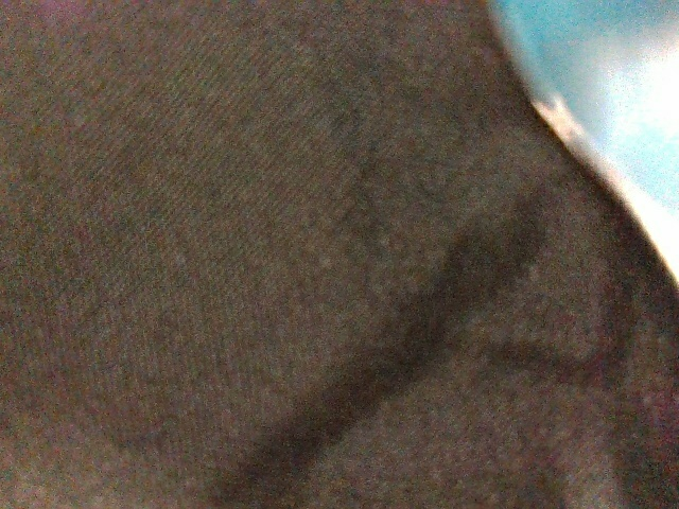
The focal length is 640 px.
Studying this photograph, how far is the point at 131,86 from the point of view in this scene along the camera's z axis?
2.29 inches

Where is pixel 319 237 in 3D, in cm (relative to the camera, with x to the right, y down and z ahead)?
(-0.2, -0.2, 5.8)

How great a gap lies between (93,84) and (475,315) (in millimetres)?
40

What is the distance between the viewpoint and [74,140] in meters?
0.06

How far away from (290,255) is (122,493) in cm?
2.6

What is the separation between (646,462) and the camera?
57mm

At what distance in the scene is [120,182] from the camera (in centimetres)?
5.8

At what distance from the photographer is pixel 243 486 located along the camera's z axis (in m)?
0.06

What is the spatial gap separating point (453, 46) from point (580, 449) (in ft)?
0.12

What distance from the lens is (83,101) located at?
58 millimetres

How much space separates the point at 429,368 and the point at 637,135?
2.7 cm

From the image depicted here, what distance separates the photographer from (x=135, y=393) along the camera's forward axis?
58 mm

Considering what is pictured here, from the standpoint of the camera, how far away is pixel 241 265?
5.8cm

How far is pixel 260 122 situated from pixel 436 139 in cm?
1.6

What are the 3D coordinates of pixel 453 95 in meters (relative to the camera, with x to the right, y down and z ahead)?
(0.010, -0.014, 0.057)

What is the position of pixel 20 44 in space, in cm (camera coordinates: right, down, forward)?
(-2.9, -1.9, 5.8)

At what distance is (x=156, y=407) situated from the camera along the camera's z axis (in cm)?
5.8
